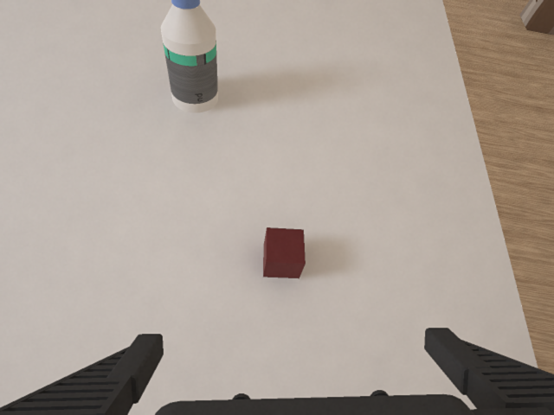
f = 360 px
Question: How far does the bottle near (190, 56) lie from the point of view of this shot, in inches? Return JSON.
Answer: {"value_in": 15.8}

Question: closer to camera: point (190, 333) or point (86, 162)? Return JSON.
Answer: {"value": "point (190, 333)"}

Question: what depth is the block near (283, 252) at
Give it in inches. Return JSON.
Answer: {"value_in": 13.0}

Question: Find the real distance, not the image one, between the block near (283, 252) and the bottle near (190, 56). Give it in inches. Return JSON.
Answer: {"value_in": 9.7}

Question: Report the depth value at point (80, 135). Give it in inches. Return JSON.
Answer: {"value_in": 16.9}

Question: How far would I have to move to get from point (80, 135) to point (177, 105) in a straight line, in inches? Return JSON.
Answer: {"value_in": 4.8}

